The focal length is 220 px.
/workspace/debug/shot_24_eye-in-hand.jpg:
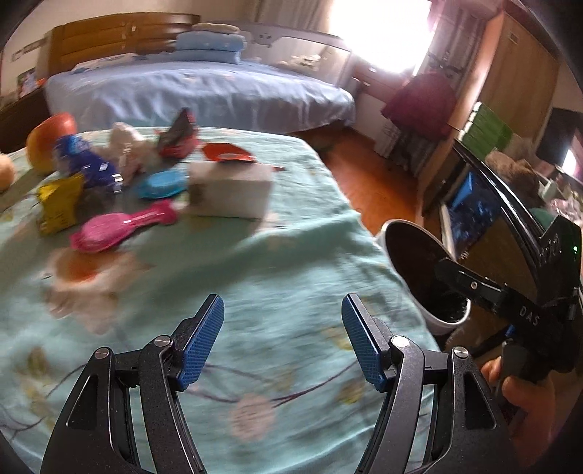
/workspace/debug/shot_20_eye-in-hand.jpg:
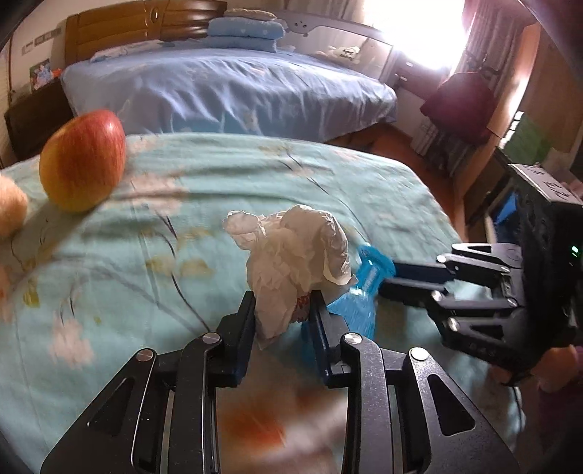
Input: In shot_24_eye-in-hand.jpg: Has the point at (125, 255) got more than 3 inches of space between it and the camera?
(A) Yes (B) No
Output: A
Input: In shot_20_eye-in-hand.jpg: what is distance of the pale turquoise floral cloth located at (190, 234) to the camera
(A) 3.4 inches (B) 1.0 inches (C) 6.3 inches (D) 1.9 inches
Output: C
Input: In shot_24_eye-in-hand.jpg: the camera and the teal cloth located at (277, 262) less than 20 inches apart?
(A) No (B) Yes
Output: B
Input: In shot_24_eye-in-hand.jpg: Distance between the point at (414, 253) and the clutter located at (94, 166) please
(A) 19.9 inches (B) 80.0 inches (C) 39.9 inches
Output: A
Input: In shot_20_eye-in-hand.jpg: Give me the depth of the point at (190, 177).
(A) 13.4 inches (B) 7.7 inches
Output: B
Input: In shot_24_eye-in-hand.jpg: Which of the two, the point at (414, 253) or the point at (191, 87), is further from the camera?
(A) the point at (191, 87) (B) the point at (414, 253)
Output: A
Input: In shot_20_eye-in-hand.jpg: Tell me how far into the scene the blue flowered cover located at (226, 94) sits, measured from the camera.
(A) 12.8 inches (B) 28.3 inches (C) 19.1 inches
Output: A
